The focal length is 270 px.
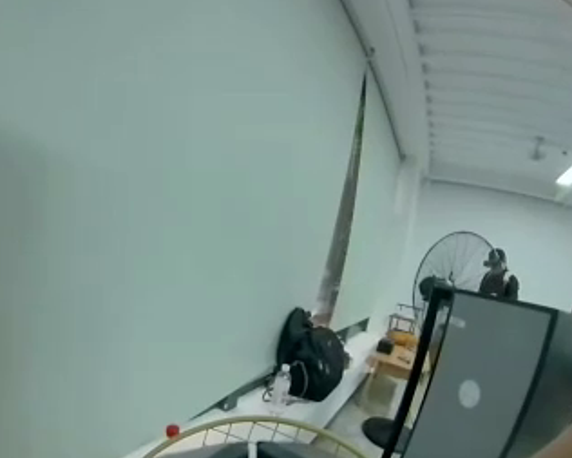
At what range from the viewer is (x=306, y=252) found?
1.33 meters

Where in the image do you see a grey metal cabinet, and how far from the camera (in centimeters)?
(496, 391), 54.6 centimeters

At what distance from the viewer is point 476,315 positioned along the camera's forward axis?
0.71 meters

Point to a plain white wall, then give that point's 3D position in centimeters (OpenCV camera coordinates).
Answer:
(143,212), at (-29.4, -4.6, 53.8)

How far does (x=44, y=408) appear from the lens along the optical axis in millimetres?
297

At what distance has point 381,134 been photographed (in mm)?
2333

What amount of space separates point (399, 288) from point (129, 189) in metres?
3.43

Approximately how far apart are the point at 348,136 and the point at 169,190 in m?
1.31

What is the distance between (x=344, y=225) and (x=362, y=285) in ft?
2.90

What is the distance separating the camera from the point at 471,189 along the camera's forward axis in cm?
361.1

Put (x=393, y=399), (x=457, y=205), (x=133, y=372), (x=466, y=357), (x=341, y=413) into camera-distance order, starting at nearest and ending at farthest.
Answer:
(x=133, y=372)
(x=466, y=357)
(x=341, y=413)
(x=393, y=399)
(x=457, y=205)

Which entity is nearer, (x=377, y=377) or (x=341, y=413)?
(x=341, y=413)

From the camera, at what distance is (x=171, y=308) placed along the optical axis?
61.4cm

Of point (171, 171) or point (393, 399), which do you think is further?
point (393, 399)

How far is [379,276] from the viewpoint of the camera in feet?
10.18

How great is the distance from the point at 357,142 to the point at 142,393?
180.1 cm

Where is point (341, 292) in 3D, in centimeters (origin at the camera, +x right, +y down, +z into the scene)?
(39.5, 43.2, 188.2)

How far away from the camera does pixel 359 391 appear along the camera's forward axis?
201.8 centimetres

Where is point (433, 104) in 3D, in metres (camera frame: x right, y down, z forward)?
(1.486, -1.324, 2.695)
